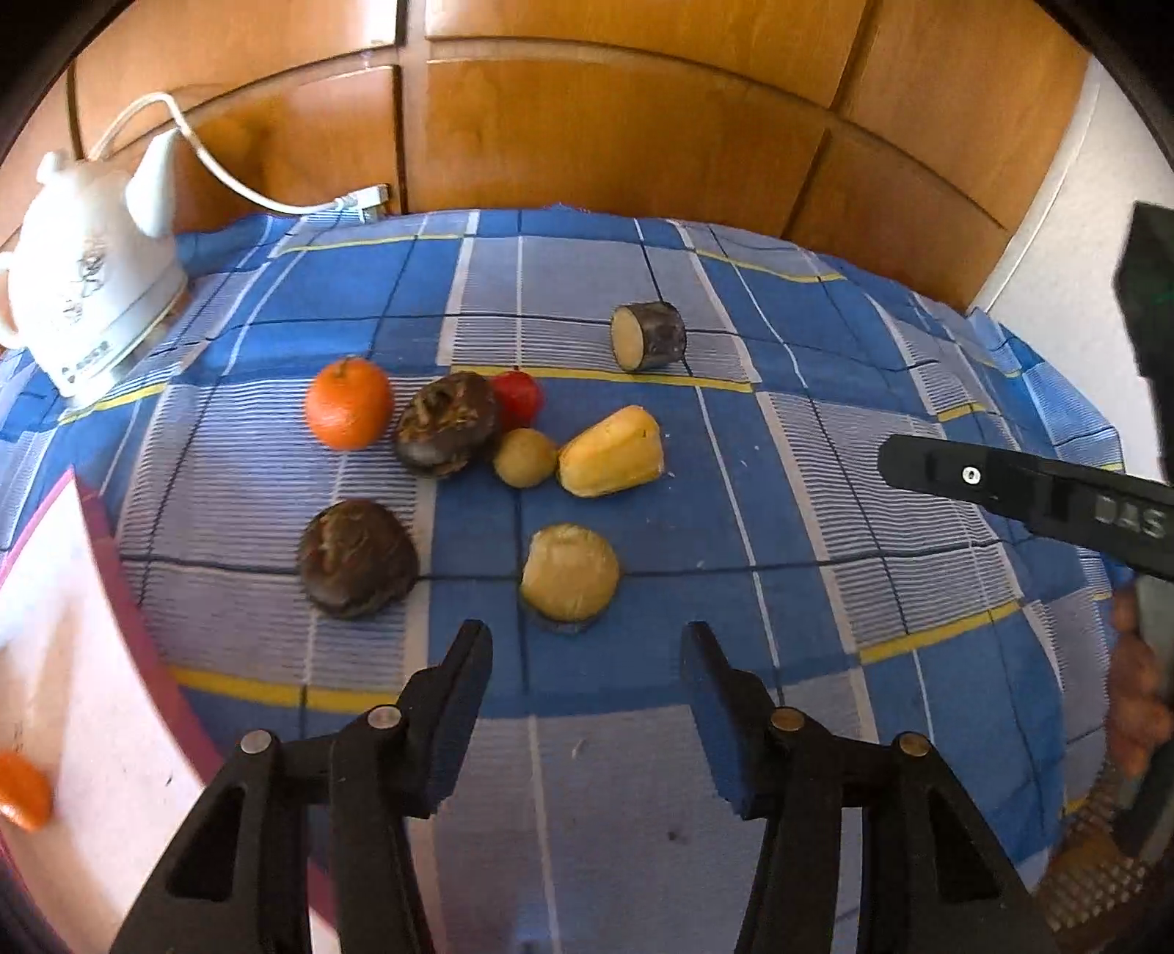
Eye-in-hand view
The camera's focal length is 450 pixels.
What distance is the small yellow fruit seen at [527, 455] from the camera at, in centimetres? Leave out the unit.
17.1
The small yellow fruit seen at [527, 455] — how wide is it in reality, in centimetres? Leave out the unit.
2.3
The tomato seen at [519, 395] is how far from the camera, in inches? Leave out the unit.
7.3
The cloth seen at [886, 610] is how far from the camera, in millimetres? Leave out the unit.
176
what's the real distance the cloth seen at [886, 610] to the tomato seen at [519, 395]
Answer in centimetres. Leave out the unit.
19.6
